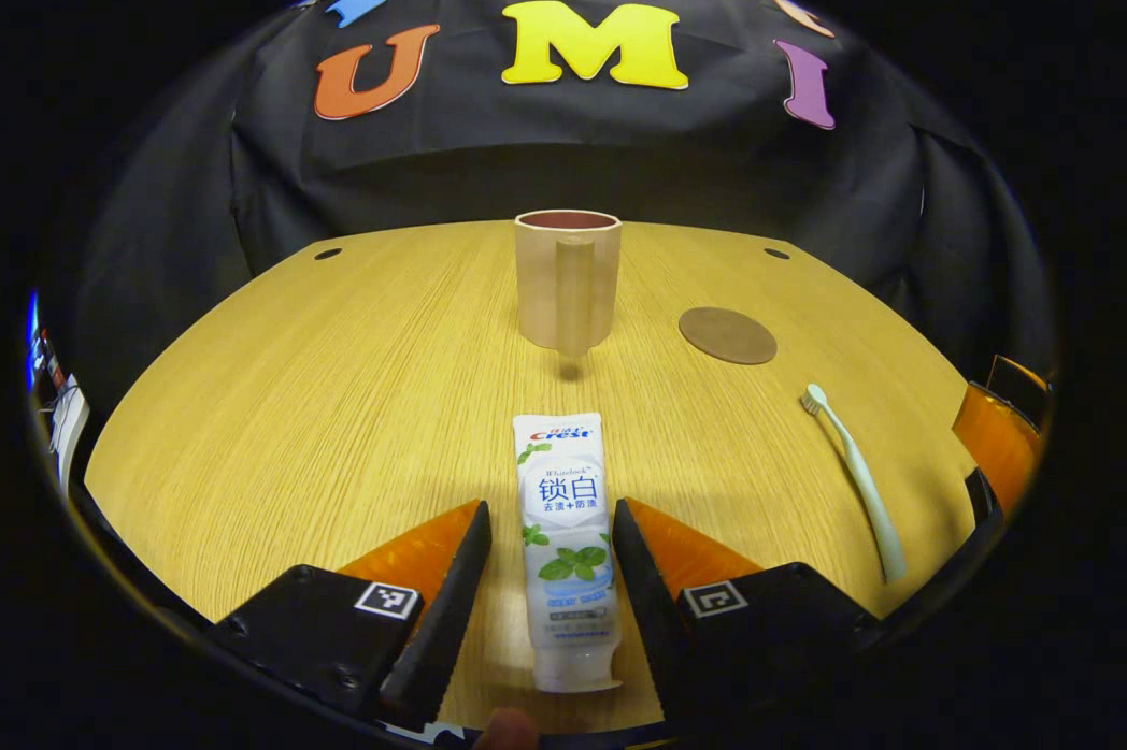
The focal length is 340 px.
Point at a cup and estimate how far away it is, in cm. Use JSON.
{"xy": [567, 277], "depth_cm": 17.4}
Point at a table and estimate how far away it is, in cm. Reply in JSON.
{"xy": [323, 407], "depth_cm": 19.0}
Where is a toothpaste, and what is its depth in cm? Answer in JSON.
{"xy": [567, 545], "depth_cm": 12.2}
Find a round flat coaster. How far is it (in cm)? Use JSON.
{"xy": [727, 335], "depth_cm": 25.0}
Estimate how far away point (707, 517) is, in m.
0.137
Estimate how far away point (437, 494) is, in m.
0.149
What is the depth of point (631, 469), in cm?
16.2
